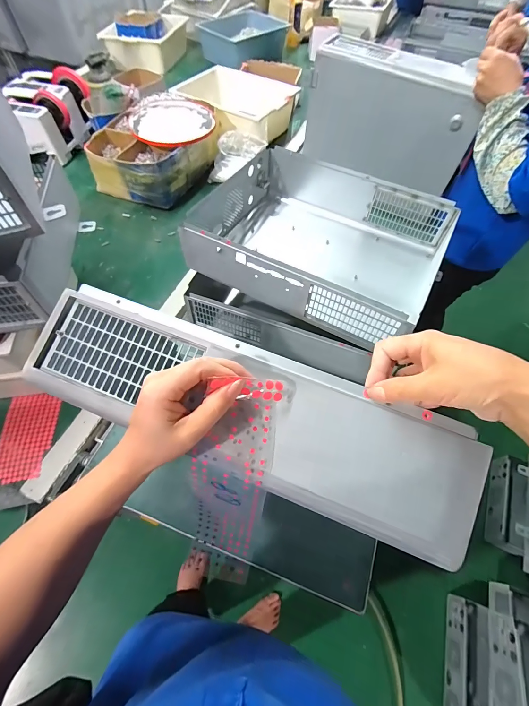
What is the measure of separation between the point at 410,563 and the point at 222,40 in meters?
2.217

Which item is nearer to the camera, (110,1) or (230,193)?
(230,193)

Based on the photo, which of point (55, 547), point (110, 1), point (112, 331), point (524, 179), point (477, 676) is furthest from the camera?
point (110, 1)

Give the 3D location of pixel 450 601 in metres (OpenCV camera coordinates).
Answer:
(0.622, 0.830, 1.052)

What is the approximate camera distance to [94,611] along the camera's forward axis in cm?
107.0

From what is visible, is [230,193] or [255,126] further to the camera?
[255,126]

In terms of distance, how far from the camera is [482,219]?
73.8 cm

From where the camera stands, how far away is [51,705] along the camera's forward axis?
0.305 metres

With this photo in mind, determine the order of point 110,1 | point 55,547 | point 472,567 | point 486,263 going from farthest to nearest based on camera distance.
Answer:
point 110,1, point 472,567, point 486,263, point 55,547

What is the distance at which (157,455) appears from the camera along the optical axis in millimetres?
237

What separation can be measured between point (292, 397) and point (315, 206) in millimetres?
597

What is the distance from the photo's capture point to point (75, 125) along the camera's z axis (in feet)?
3.173

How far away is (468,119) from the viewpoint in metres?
0.883

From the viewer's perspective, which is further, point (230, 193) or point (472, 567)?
point (472, 567)

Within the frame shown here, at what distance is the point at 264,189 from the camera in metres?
0.741

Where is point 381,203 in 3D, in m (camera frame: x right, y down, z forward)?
(0.241, -0.308, 0.647)

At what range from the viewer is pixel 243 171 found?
639 mm

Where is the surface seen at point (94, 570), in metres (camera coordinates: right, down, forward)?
(-0.588, 0.751, 1.089)

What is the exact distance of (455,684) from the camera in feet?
2.999

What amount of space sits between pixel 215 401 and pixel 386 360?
14.8 centimetres

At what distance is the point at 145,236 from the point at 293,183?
15.92 inches

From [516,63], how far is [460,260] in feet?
1.340

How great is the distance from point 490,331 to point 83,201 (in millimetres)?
1961
